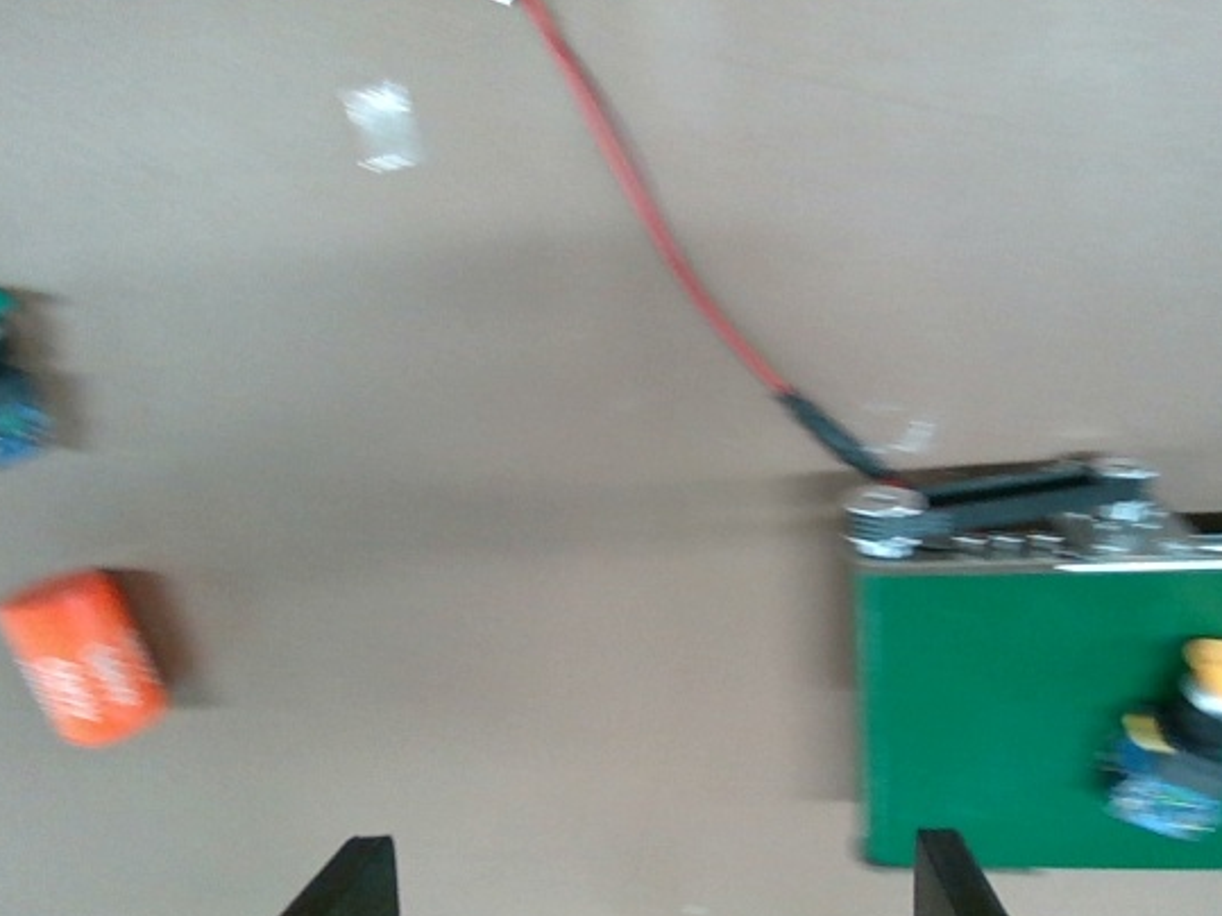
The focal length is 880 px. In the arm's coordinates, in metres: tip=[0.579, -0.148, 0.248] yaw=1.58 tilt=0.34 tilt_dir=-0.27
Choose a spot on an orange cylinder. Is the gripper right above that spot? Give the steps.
Orange cylinder: at (71, 635)
Spot straight below the gripper: (748, 428)
Gap right in the image ≈ -0.334 m
Gap up in the image ≈ -0.099 m
Image right, in the arm's axes = (cos(yaw), sin(yaw)) = (cos(1.58), sin(1.58)) = (-0.009, 1.000)
Image up, in the arm's axes = (-sin(yaw), cos(yaw)) = (-1.000, -0.009)
Move = gap right · image right + gap up · image up = -0.334 · (-0.009, 1.000) + (-0.099) · (-1.000, -0.009) = (0.102, -0.333) m
New position = tip + move = (0.579, -0.148) + (0.102, -0.333) = (0.681, -0.481) m
Length of the move = √(0.102² + (-0.333)²) = 0.348 m
Lined up (within 0.02 m)? 0.348 ≥ 0.02, so no
